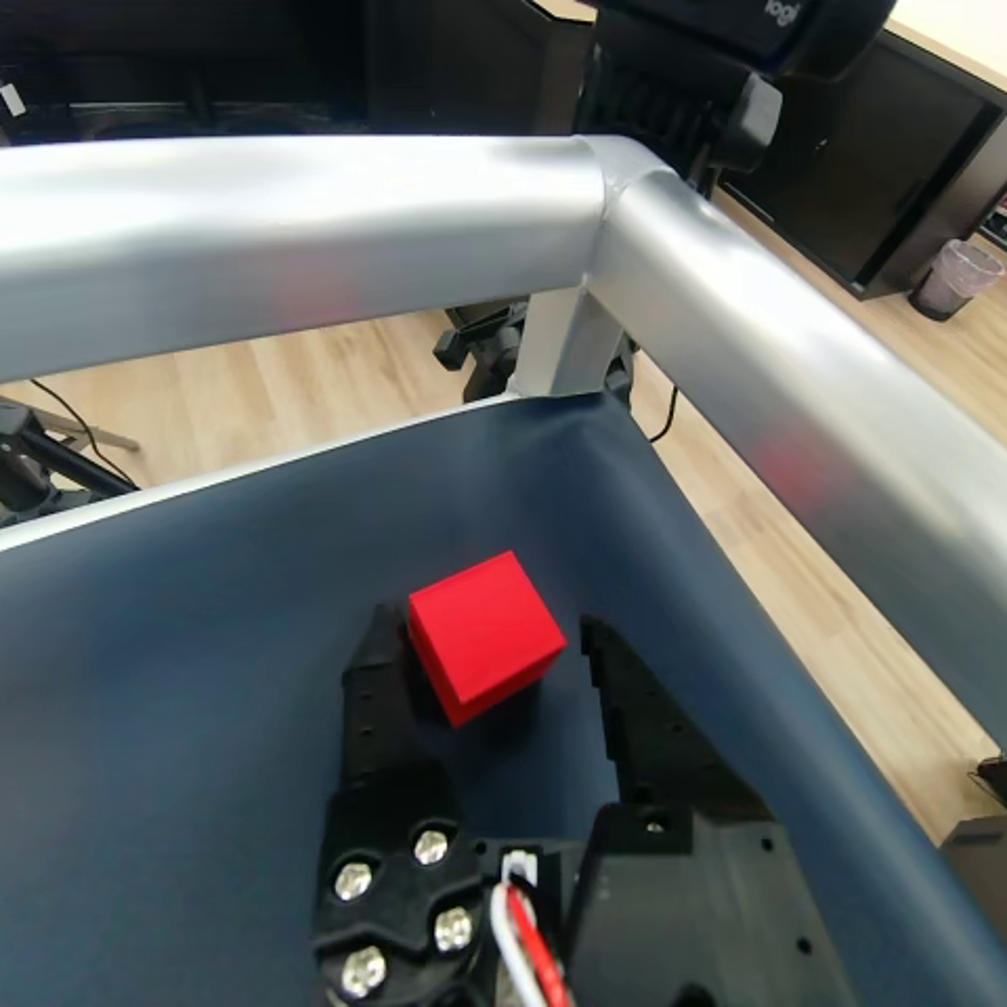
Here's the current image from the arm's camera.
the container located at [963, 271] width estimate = 0.232 meters
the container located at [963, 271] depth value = 2.264 meters
